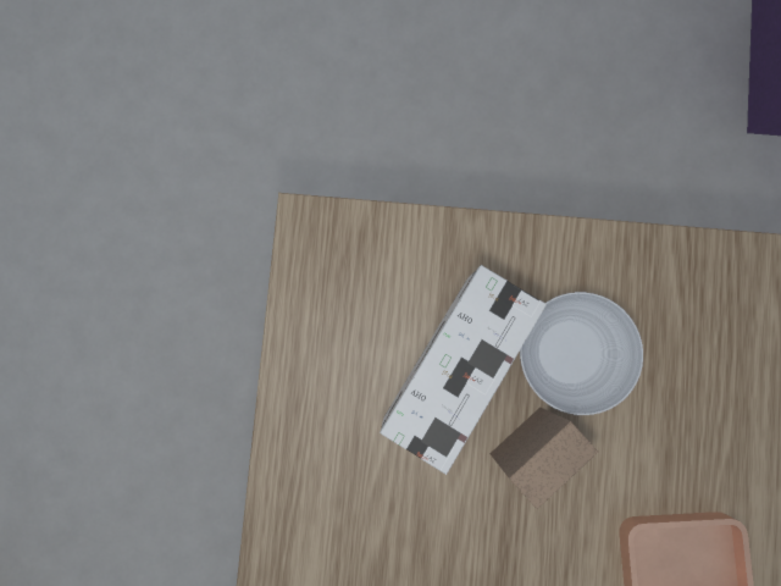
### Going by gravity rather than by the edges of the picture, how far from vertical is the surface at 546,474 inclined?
about 90 deg

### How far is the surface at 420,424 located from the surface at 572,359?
about 235 mm

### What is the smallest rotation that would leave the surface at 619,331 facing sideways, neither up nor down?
about 35 deg

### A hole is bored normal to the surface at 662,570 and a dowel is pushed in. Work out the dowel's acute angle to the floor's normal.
about 0 deg

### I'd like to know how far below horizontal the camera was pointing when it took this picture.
about 85 deg

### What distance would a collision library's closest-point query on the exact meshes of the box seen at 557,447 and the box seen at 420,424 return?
about 54 mm

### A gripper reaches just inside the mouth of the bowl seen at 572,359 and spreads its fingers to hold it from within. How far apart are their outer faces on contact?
about 135 mm

